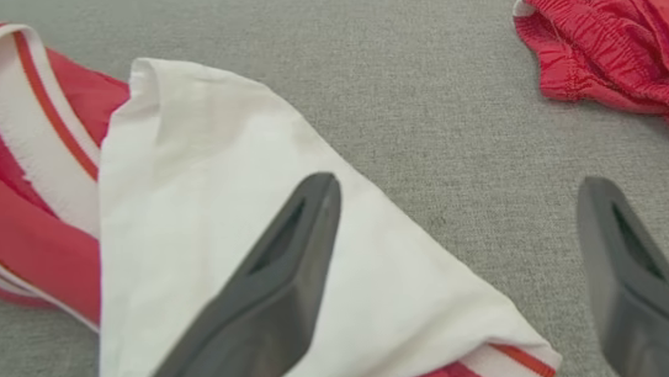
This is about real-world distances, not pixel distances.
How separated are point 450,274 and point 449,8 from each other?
24.1 centimetres

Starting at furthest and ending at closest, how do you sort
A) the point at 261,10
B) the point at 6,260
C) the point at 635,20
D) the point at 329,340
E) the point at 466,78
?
the point at 261,10, the point at 466,78, the point at 635,20, the point at 6,260, the point at 329,340

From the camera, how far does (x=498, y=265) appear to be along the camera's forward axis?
0.681 ft

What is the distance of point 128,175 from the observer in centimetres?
19.7

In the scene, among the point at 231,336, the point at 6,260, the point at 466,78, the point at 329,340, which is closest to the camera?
the point at 231,336

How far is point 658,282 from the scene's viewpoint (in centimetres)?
7.8

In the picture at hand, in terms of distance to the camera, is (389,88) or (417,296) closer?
(417,296)

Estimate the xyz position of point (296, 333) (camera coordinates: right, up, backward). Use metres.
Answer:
(-0.005, -0.019, -0.088)

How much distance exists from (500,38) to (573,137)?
0.328 ft

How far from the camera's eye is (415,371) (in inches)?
6.46

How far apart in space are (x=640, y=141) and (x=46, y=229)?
219 mm

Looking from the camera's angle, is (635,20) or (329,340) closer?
(329,340)

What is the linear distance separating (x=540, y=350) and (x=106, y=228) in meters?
0.125

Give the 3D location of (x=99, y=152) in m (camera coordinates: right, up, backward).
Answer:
(-0.073, 0.012, -0.210)

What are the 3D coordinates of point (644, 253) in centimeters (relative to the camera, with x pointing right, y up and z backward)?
(4.5, -1.0, -8.5)

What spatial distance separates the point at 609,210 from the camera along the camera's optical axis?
9.2cm

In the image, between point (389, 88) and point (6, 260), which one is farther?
point (389, 88)

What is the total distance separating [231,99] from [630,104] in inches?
6.73

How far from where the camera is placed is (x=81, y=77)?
22.9 cm

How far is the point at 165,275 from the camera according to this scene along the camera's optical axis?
179 mm

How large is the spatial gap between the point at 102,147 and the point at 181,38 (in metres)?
0.168

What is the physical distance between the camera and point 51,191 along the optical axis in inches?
7.95

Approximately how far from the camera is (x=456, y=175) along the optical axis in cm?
24.0
